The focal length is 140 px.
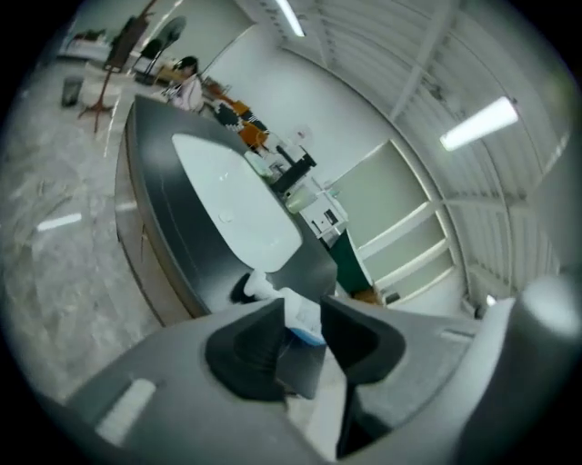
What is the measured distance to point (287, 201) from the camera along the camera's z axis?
50.4 cm

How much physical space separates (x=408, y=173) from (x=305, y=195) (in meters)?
3.006

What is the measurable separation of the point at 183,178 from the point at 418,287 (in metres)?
4.214

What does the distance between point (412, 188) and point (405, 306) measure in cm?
283.6

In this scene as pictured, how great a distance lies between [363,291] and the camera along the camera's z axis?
7.827ft

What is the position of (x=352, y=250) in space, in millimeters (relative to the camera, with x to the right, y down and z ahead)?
(905, 333, 2159)

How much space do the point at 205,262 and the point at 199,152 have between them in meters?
0.305

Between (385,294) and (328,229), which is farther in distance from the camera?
(385,294)

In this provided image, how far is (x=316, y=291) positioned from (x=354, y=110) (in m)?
3.369

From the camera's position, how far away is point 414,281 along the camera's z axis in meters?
2.558

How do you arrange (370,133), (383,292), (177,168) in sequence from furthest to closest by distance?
(383,292)
(370,133)
(177,168)

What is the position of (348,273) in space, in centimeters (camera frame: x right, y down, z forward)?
(91.5, 78.3, 230.3)

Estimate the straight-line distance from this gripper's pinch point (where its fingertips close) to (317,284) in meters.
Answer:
0.260

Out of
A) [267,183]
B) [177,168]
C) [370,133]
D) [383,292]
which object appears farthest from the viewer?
[383,292]

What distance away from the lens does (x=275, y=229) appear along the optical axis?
35.2 centimetres

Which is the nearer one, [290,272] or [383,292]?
[290,272]

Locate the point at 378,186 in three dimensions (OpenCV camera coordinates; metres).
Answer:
(1.633, -0.876, 2.459)

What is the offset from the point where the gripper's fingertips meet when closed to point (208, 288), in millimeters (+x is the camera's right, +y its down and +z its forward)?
(-116, 18, 32)

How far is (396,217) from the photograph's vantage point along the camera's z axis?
248.8 centimetres

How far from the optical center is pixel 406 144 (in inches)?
80.81

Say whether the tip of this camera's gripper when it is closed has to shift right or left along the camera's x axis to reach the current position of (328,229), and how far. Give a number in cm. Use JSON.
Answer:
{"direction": "right", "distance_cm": 54.7}

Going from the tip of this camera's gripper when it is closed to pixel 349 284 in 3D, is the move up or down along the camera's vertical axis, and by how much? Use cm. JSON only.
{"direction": "down", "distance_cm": 97.7}

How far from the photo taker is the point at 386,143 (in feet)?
7.154

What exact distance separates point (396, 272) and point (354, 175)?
2.358m

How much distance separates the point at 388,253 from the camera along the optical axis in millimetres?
2636

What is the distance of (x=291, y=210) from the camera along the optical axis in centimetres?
50.8
